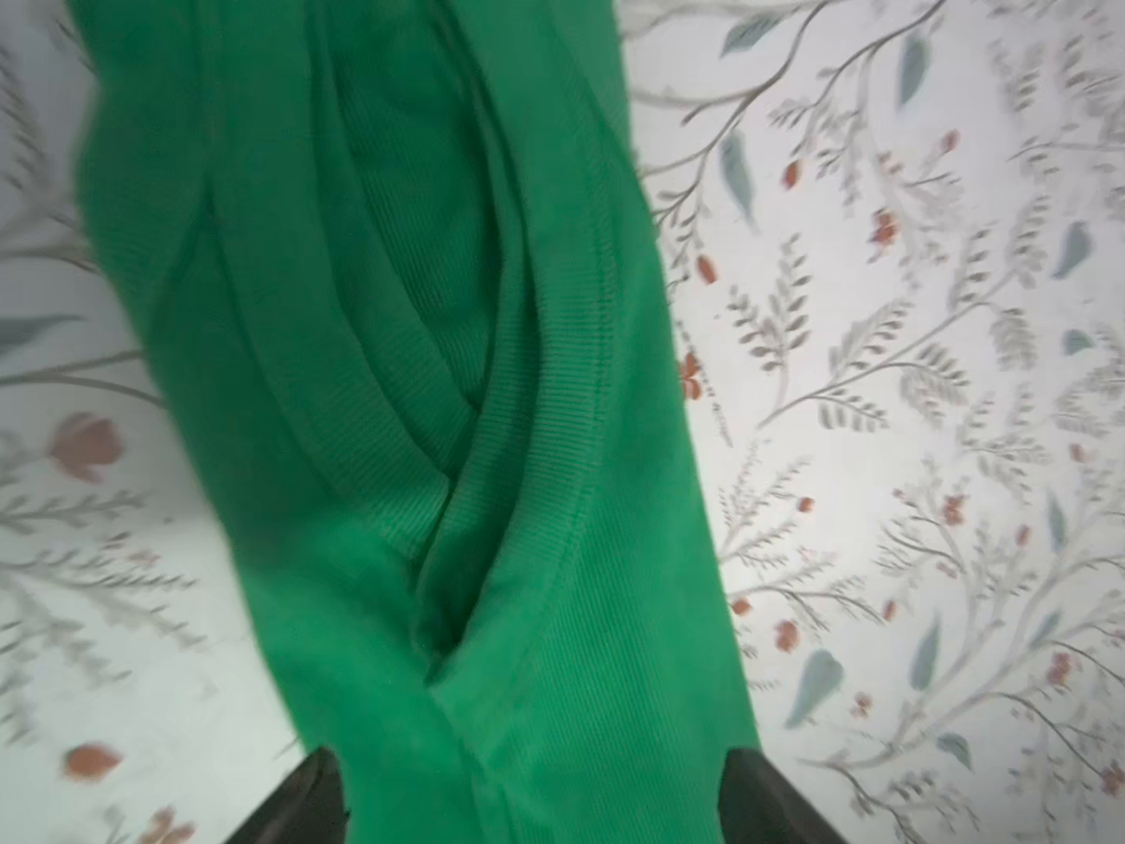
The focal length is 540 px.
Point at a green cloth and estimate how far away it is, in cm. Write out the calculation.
Pixel: (369, 218)
Endpoints: (220, 516), (684, 423)
Size in the image = sqrt((684 - 220)^2 + (516 - 423)^2) = 473 px
Real size ≈ 13.7 cm
Distance from the camera = focal length * real size / size in the image = 540 * 13.7 / 473 = 15.6 cm
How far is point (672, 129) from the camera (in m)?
0.180
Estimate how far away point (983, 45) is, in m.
0.223
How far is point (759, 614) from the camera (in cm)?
20.0
